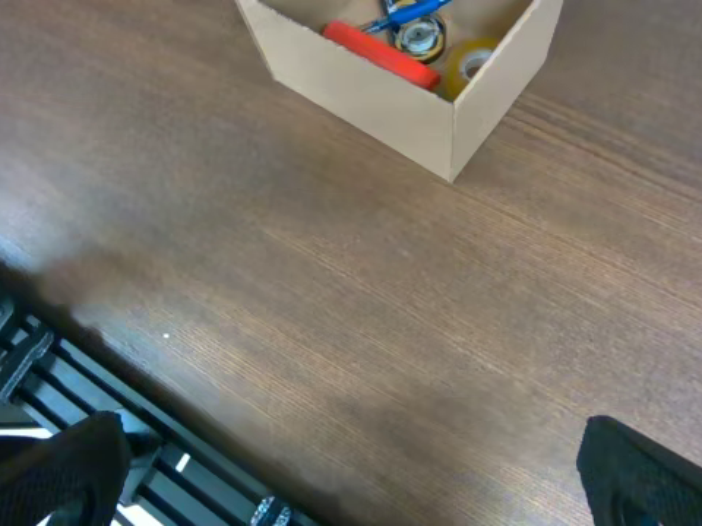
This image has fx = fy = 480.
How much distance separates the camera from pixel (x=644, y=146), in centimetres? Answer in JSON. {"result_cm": 35.3}
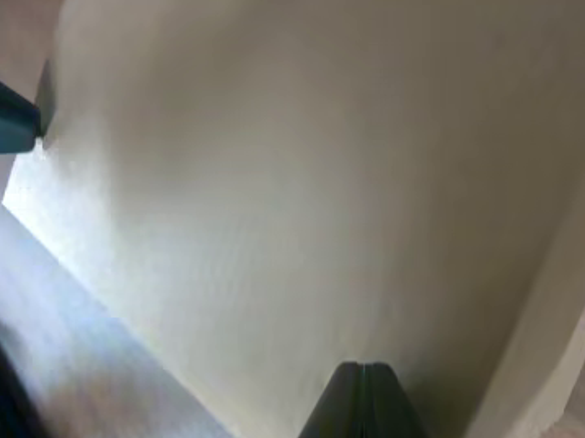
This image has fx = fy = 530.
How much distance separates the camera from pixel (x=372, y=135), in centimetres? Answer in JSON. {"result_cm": 14.8}
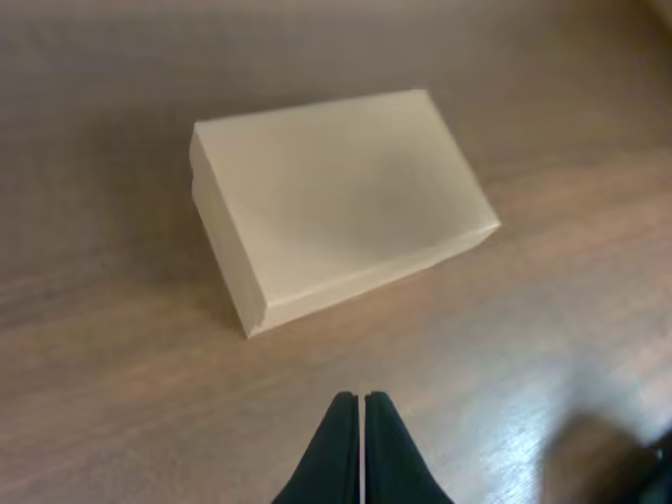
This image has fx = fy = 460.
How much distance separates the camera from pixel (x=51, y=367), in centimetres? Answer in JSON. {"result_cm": 32.1}
